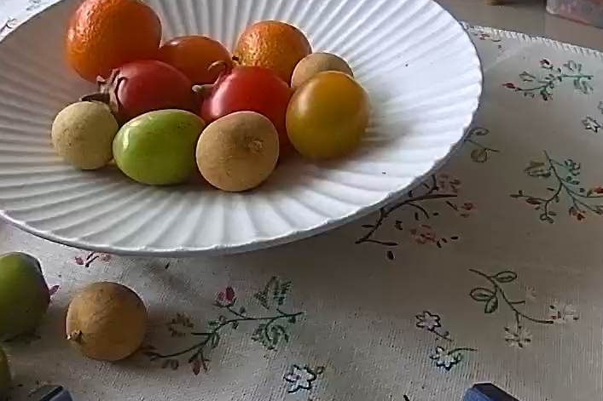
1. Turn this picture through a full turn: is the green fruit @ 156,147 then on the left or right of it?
left
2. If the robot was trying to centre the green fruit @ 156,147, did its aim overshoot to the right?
yes
